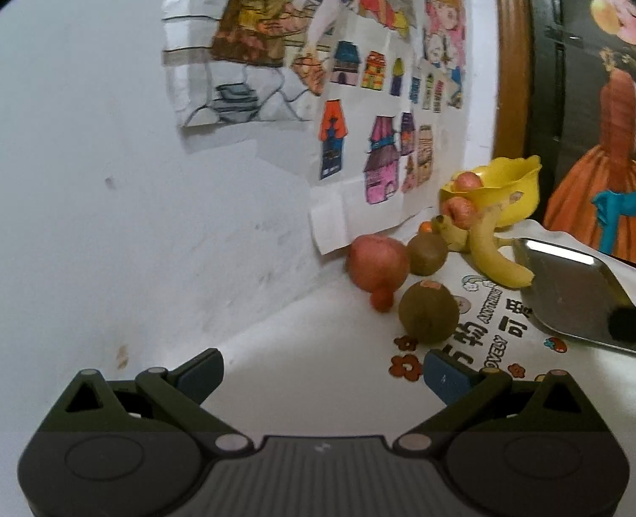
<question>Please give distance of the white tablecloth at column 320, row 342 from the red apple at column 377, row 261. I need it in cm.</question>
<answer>10 cm</answer>
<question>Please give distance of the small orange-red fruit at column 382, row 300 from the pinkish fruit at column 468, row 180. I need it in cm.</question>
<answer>40 cm</answer>
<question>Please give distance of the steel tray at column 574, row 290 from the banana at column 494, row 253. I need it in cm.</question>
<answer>16 cm</answer>
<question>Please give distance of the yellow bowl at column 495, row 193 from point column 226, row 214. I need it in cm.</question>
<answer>46 cm</answer>
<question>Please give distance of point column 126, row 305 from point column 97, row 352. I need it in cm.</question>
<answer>4 cm</answer>
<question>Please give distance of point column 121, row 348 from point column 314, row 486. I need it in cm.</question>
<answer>20 cm</answer>
